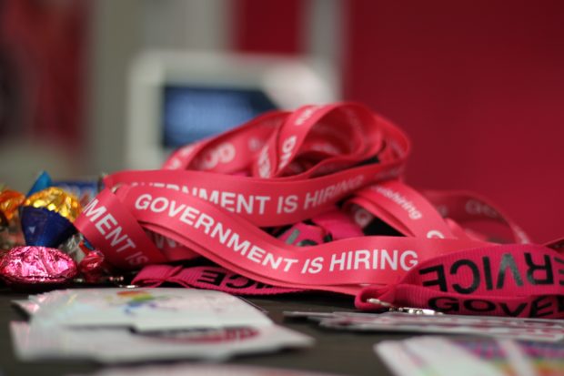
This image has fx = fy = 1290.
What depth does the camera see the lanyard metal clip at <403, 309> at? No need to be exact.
653 mm

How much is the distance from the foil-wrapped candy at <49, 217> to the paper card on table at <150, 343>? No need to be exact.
181 mm

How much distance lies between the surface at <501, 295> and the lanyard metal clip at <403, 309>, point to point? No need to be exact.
51 mm

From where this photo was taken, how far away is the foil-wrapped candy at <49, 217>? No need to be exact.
703 mm

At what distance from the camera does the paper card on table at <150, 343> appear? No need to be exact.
544 mm

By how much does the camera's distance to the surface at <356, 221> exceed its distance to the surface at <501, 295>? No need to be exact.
116 mm

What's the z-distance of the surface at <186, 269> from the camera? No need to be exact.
716 mm

